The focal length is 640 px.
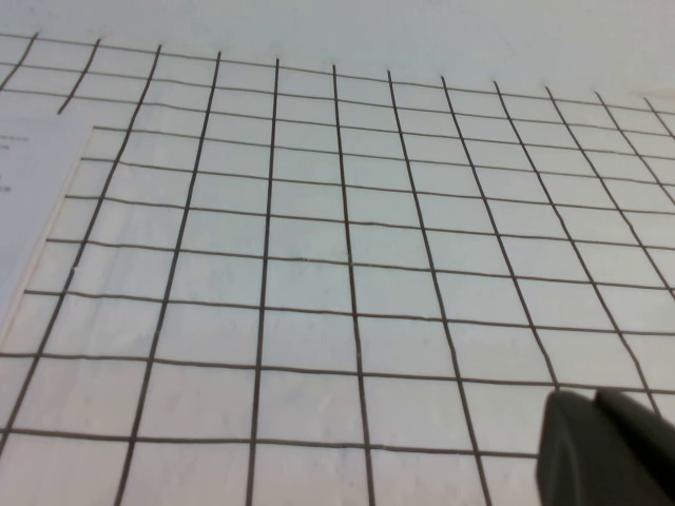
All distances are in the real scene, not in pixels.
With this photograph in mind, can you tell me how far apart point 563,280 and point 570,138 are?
0.662 feet

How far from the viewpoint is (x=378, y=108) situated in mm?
536

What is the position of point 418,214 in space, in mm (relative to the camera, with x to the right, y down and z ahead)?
(56, -35, 432)

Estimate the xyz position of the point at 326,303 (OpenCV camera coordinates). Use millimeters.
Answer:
(-5, 20, 353)

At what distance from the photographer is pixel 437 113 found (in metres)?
0.55

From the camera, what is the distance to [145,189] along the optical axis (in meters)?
0.40

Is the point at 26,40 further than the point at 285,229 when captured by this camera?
Yes

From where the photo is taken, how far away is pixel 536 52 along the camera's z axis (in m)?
0.61

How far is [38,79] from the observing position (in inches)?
18.52

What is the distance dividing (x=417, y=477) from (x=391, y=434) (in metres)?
0.02

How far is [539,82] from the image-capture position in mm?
629

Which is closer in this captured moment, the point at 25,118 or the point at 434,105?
the point at 25,118

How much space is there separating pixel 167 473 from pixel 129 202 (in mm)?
183

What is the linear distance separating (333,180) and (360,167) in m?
0.03

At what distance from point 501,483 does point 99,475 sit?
171mm

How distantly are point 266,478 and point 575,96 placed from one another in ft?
1.68

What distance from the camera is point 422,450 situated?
0.29 m

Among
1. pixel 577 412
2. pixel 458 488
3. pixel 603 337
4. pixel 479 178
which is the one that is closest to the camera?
pixel 577 412

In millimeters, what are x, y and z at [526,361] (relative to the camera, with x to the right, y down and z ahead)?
(103, 51, 347)

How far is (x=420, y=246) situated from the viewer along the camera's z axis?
40.7 cm

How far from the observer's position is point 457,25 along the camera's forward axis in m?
0.58

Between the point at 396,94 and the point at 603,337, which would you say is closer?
the point at 603,337

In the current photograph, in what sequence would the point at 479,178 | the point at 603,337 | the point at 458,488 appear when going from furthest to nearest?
the point at 479,178 > the point at 603,337 > the point at 458,488
